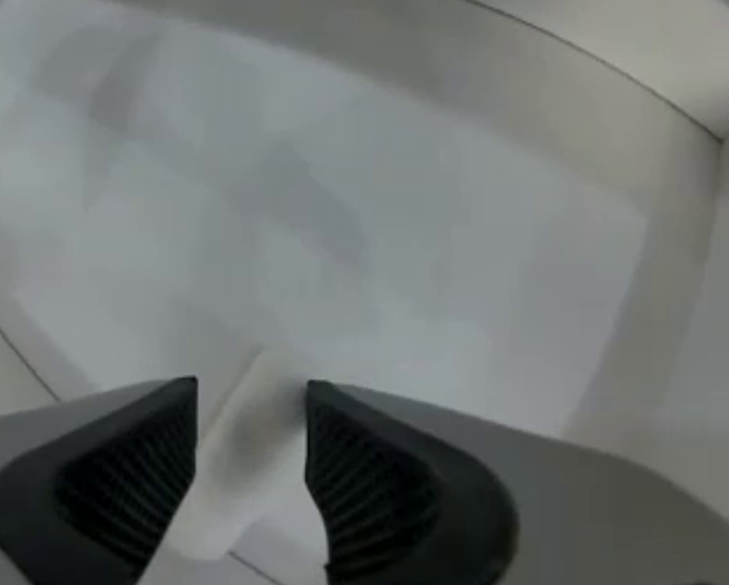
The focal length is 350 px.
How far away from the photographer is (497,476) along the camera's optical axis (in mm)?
66

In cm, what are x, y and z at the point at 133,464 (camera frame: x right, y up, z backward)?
(-4.8, -4.2, -6.7)

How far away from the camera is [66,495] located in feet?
0.143

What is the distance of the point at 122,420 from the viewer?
0.067 m

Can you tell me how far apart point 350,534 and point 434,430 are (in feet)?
0.123

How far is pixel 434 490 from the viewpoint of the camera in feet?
0.211

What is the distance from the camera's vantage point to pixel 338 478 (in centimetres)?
9.5

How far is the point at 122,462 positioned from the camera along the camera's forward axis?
6.2cm

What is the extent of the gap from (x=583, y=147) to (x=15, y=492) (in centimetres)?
19.3

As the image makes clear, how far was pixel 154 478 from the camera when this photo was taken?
0.077m

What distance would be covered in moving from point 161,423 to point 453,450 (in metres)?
0.068

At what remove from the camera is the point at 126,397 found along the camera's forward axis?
80 millimetres

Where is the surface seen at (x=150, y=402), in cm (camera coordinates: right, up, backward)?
(-5.3, -3.1, -8.1)

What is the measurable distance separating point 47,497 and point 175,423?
0.050 m

